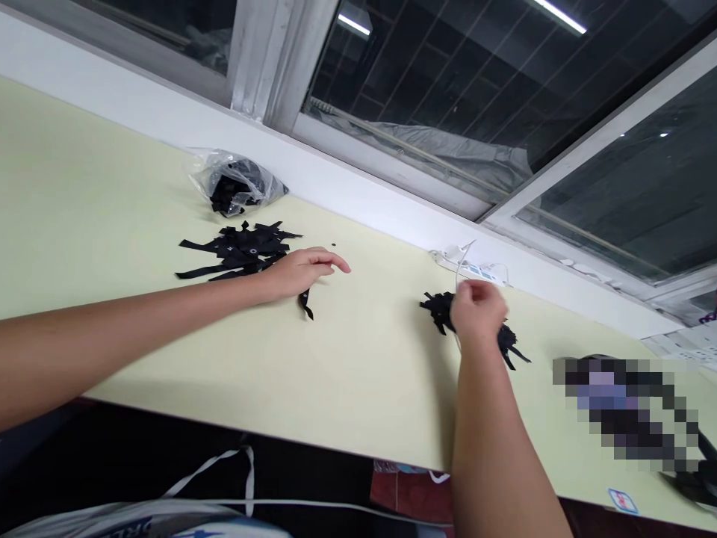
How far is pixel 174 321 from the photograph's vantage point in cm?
21.3

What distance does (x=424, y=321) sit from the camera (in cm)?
44.4

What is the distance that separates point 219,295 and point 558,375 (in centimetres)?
67.9

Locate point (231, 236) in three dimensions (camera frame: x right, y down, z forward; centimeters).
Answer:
(-20.7, -7.1, 38.6)

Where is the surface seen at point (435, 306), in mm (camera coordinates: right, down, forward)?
(158, 102, 497)

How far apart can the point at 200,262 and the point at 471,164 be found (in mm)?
911

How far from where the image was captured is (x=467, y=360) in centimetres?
31.4

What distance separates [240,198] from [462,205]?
60.3 centimetres

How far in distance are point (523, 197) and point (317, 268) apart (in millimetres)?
665

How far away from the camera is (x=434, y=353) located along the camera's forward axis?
1.259ft

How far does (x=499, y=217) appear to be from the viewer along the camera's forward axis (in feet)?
2.32

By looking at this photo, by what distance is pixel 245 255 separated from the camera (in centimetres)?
37.2

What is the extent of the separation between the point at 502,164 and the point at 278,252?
2.682 feet

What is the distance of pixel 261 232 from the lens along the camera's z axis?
433 mm

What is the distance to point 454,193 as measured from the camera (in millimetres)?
711

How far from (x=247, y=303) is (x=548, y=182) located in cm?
77.2

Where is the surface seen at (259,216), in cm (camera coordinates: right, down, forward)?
(-19.8, -14.0, 47.5)

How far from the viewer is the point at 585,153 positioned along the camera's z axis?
550 millimetres
